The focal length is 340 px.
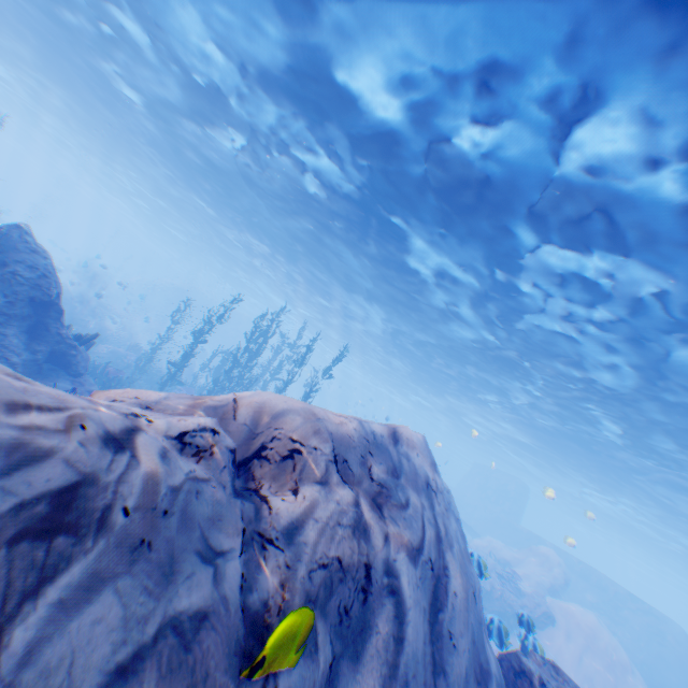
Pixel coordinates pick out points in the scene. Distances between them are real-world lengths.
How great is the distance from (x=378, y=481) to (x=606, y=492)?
1416 inches

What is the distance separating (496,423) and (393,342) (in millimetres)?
12691

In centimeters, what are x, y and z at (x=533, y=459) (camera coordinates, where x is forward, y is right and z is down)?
(3538, 1951, 1188)

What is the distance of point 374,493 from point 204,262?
51.5 metres

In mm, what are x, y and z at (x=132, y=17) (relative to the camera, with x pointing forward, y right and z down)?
(12242, -7517, -11611)

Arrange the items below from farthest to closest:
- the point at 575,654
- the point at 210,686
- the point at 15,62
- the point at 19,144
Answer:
1. the point at 19,144
2. the point at 15,62
3. the point at 575,654
4. the point at 210,686

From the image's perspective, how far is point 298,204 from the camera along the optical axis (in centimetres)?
1719

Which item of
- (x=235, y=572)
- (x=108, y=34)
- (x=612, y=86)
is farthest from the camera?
(x=108, y=34)

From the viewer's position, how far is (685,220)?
24.3 feet

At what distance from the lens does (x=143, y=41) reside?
1306cm

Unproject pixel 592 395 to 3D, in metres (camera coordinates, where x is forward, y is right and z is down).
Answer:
(16.41, 11.87, 2.44)

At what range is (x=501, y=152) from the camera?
850 cm

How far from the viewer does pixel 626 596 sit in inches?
1036

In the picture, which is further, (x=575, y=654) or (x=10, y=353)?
(x=575, y=654)

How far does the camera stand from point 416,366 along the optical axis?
30547mm

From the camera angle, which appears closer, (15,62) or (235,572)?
(235,572)

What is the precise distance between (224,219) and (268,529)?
90.0ft

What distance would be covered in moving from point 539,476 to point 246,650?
48468 mm

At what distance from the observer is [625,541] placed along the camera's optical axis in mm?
45344

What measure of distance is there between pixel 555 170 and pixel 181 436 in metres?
9.56

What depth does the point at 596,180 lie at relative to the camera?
25.5 ft

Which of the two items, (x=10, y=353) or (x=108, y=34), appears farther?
(x=108, y=34)

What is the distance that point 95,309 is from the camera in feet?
85.3
